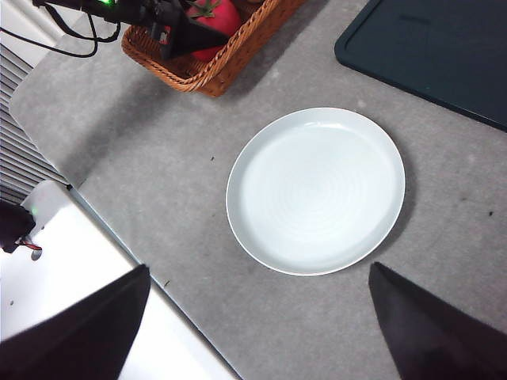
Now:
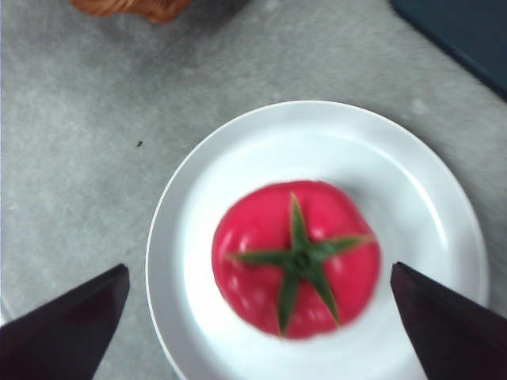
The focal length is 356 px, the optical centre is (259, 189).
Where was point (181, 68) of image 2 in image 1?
[230, 115]
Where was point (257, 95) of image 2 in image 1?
[274, 118]
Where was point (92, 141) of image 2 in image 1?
[184, 163]
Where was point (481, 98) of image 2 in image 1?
[392, 92]
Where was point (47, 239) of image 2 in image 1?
[163, 221]
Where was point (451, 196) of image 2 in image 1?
[383, 137]
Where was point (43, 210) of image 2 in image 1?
[160, 206]
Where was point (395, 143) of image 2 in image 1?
[350, 121]
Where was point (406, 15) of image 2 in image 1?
[346, 63]
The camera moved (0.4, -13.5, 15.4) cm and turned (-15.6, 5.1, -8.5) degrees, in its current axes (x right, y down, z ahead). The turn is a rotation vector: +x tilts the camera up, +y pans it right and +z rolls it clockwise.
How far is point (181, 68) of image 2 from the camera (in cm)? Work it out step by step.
Match in image 1: (230, 115)
Lens distortion: small
Corrected for the turn = (230, 115) rotated by (15.6, -5.1, 8.5) degrees = (213, -3)
Parallax in y = -3 - 68 = -71 px
Pixels from centre = -3 - 189 = -192 px
Depth = (focal length * move down - pixels from centre * move ahead) / parallax = (356 * (-13.5) - (-192) * 15.4) / (-71) = (-4806 - (-2956.8)) / (-71) = -1849.2 / (-71) = 26.0 cm
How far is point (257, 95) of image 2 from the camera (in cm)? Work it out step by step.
Match in image 1: (274, 118)
Lens distortion: small
Corrected for the turn = (274, 118) rotated by (15.6, -5.1, 8.5) degrees = (261, 10)
Parallax in y = 10 - 95 = -85 px
Pixels from centre = 10 - 189 = -179 px
Depth = (focal length * move down - pixels from centre * move ahead) / parallax = (356 * (-13.5) - (-179) * 15.4) / (-85) = (-4806 - (-2756.6)) / (-85) = -2049.4 / (-85) = 24.1 cm
